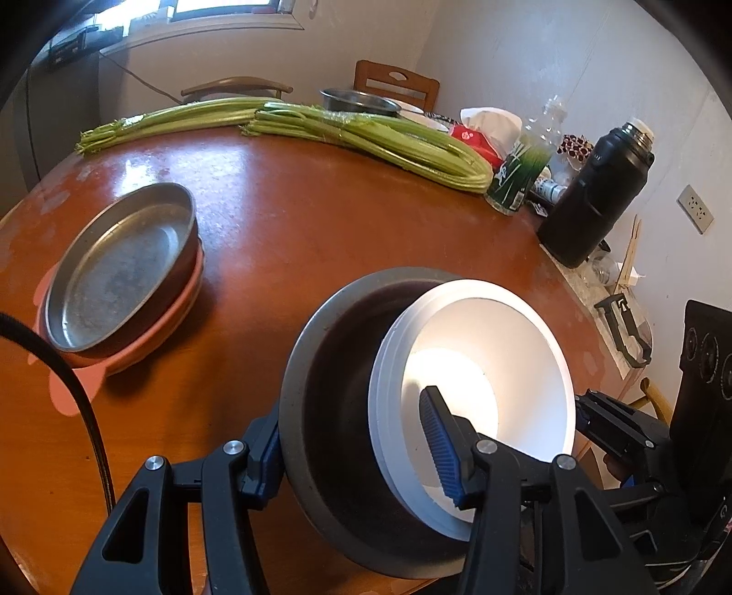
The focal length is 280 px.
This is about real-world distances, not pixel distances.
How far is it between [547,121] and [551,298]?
266 mm

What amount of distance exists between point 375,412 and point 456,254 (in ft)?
0.808

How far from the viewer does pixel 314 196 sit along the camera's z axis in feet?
0.925

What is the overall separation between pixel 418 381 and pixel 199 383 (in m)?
0.127

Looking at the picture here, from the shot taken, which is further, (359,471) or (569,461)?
(359,471)

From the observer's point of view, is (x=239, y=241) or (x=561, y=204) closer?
(x=239, y=241)

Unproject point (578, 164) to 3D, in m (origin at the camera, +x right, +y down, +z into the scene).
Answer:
(0.564, -0.406, 0.487)

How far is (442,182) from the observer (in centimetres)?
38.3

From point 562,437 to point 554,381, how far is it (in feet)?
0.097

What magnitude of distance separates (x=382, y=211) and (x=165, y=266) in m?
0.230

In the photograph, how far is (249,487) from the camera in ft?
0.211

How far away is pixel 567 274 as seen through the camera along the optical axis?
36.2 cm

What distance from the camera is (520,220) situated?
41.4 cm

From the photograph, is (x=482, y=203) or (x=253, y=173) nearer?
(x=253, y=173)

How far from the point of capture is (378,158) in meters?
0.389

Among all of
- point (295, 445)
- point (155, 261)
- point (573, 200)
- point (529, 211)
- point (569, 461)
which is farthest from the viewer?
point (529, 211)

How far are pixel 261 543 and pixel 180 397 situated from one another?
0.096 m

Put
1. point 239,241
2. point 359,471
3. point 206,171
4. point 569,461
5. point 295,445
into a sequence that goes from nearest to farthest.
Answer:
point 569,461, point 295,445, point 359,471, point 239,241, point 206,171

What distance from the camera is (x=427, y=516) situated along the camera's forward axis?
7.3 cm

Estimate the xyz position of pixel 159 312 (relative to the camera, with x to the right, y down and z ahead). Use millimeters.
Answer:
(-98, -3, 109)

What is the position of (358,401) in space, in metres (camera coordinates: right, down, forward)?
(-0.002, 0.038, 0.126)

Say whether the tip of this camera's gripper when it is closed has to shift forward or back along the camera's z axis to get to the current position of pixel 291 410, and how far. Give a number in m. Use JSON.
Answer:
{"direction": "back", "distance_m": 0.037}

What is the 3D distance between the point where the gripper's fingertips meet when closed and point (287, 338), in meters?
0.075

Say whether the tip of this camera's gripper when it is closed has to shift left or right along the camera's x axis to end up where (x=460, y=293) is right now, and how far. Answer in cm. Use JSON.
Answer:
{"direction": "right", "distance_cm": 4.1}

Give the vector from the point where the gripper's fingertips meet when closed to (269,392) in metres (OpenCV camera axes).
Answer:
(-0.056, 0.008, 0.027)

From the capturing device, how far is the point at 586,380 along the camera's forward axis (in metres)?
0.243

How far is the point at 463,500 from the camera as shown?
6.4 centimetres
